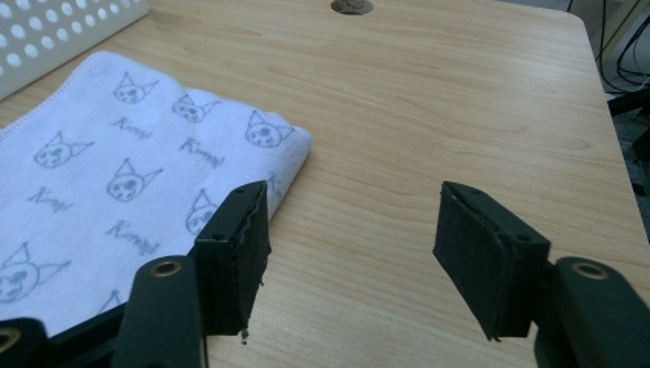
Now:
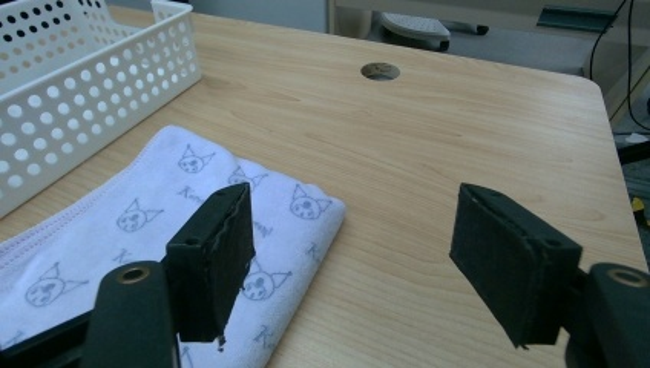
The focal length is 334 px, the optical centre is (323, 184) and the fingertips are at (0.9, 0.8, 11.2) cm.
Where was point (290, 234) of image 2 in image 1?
[245, 163]
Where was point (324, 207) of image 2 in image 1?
[285, 135]
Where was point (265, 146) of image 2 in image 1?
[222, 81]
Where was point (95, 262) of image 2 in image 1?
[5, 202]
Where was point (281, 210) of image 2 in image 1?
[235, 139]
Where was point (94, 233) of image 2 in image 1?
[4, 171]
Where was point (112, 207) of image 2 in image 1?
[29, 142]
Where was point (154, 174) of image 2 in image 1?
[82, 103]
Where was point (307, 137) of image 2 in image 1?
[269, 71]
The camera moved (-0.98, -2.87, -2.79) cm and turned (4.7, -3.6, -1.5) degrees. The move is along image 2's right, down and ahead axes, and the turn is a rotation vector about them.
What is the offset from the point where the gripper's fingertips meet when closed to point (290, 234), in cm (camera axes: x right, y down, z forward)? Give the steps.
Match in image 1: (245, 163)
Lens distortion: small
Corrected for the turn = (245, 163) rotated by (-4.7, 3.6, 1.5) degrees = (267, 189)
Parallax in y = 189 - 234 = -45 px
Pixels from centre = 189 - 184 = 5 px
Depth = (focal length * move down - pixels from centre * move ahead) / parallax = (334 * (-2.87) - 5 * (-2.79)) / (-45) = (-958.58 - (-13.95)) / (-45) = -944.63 / (-45) = 21.0 cm
Right of the camera = (x - centre x) * depth / focal length = (290 - 323) * 21.0 / 334 = -2.1 cm
Down from the camera = (y - centre y) * depth / focal length = (234 - 184) * 21.0 / 334 = 3.1 cm
Offset = (right, down, depth) - fingertips = (-2.1, 3.1, 21.0) - (0.9, 0.8, 11.2) = (-3.0, 2.3, 9.8) cm
Between the fingers? no
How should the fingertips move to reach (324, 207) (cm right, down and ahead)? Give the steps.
Match in image 1: (285, 135)
Lens distortion: small
Corrected for the turn = (285, 135) rotated by (-4.7, 3.6, 1.5) degrees = (307, 162)
Parallax in y = 162 - 207 = -45 px
Pixels from centre = 162 - 184 = -22 px
Depth = (focal length * move down - pixels from centre * move ahead) / parallax = (334 * (-2.87) - (-22) * (-2.79)) / (-45) = (-958.58 - 61.38) / (-45) = -1019.96 / (-45) = 22.7 cm
Right of the camera = (x - centre x) * depth / focal length = (324 - 323) * 22.7 / 334 = 0.1 cm
Down from the camera = (y - centre y) * depth / focal length = (207 - 184) * 22.7 / 334 = 1.6 cm
Offset = (right, down, depth) - fingertips = (0.1, 1.6, 22.7) - (0.9, 0.8, 11.2) = (-0.8, 0.8, 11.5) cm
Between the fingers? no
